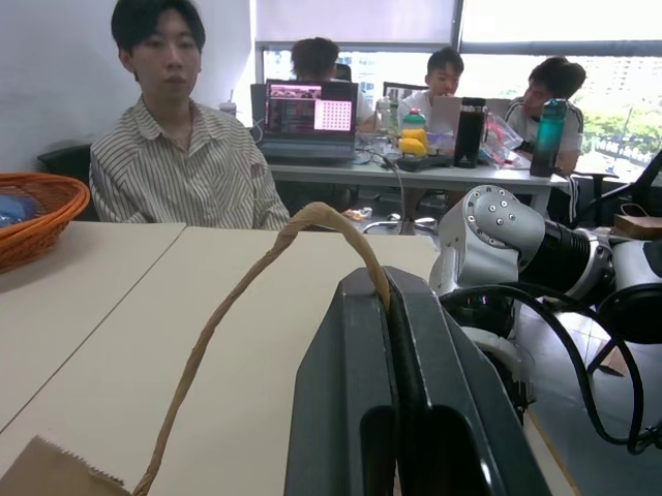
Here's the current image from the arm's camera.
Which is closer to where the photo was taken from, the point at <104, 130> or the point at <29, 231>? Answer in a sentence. Of the point at <104, 130> and the point at <29, 231>, the lower depth value goes to the point at <29, 231>.
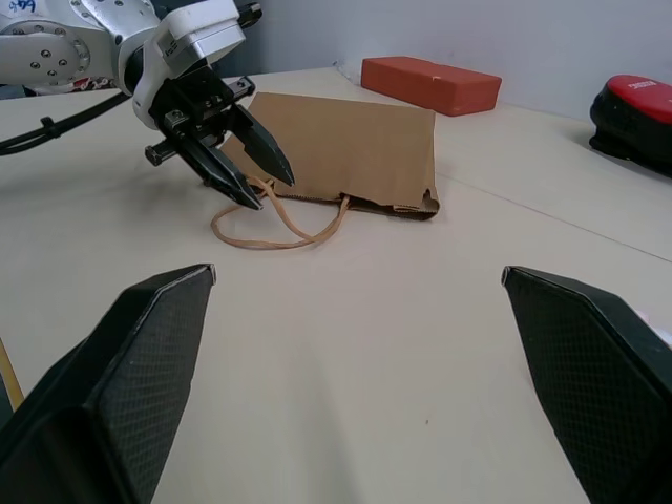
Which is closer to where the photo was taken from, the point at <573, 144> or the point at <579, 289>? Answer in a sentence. Of the point at <573, 144> and the point at <579, 289>, the lower depth value goes to the point at <579, 289>.
